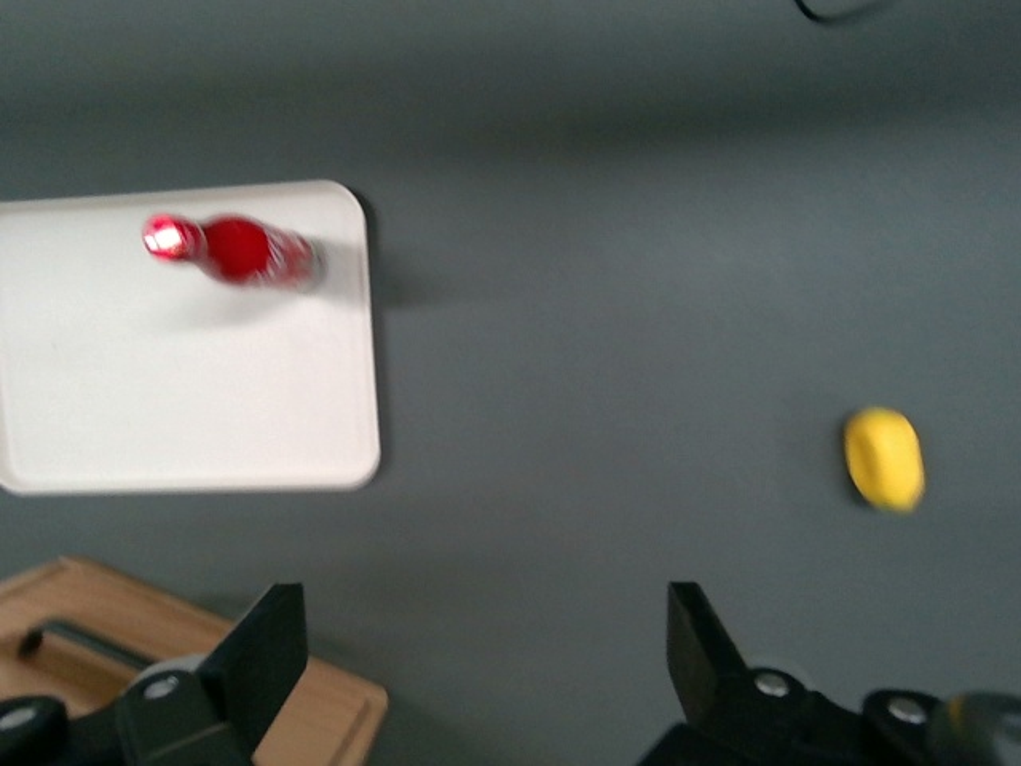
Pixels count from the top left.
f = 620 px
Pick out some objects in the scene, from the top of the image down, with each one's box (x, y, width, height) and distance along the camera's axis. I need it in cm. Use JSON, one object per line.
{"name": "white tray", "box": [0, 182, 380, 311], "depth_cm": 56.4}
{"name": "red bottle", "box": [142, 214, 180, 75], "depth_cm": 40.3}
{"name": "yellow lemon", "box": [844, 407, 81, 107], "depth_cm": 49.4}
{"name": "brown wooden box", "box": [0, 559, 388, 207], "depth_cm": 52.0}

